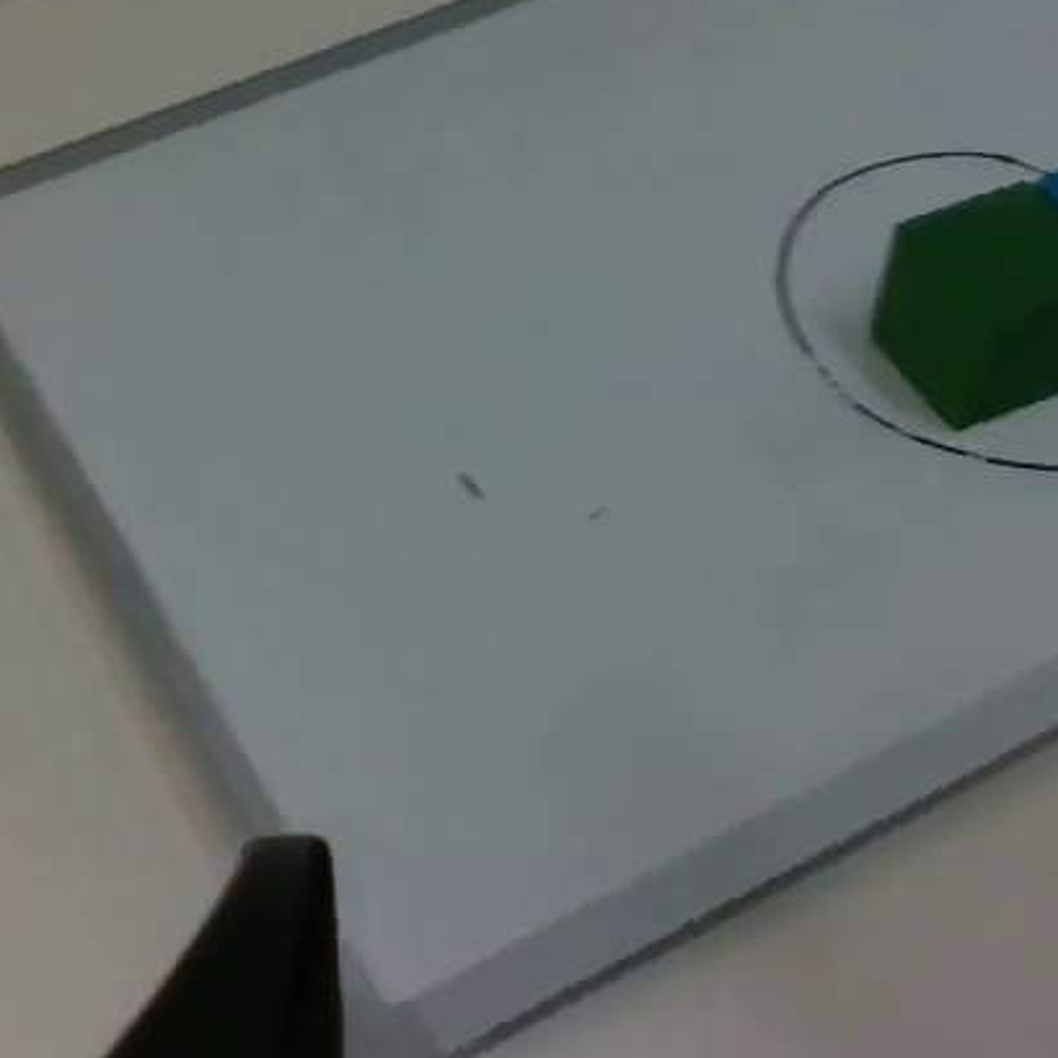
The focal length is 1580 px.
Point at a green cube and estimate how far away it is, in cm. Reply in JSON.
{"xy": [997, 314], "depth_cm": 47.3}
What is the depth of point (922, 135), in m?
0.609
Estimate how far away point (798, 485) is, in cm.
50.0
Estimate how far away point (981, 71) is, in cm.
63.3
